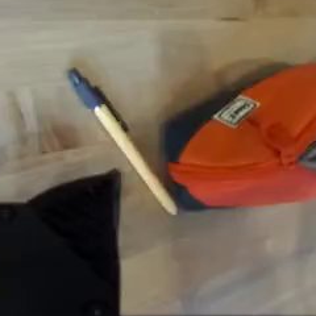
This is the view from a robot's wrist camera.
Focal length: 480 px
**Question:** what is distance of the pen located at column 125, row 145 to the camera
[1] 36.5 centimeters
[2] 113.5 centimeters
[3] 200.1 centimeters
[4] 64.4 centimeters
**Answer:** 1

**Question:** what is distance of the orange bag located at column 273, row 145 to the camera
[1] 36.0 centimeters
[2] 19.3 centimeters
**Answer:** 1

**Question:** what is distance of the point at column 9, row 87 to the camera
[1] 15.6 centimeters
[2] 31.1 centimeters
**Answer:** 2

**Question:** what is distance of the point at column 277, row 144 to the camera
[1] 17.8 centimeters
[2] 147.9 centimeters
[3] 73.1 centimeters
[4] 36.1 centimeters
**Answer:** 4

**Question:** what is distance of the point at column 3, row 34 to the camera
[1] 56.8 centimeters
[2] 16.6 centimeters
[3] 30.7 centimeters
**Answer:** 3

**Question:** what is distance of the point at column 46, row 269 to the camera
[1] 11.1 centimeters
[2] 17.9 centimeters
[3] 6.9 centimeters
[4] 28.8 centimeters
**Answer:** 1

